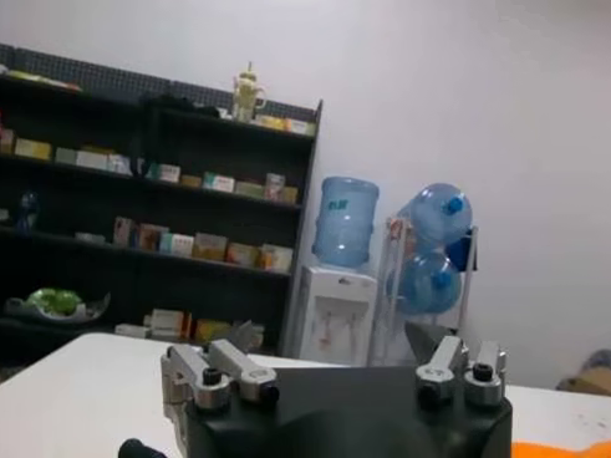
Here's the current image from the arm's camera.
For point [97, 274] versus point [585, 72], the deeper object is point [585, 72].
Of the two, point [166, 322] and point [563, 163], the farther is point [563, 163].
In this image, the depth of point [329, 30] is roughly 2.15 metres.
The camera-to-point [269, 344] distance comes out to 2.02 metres.
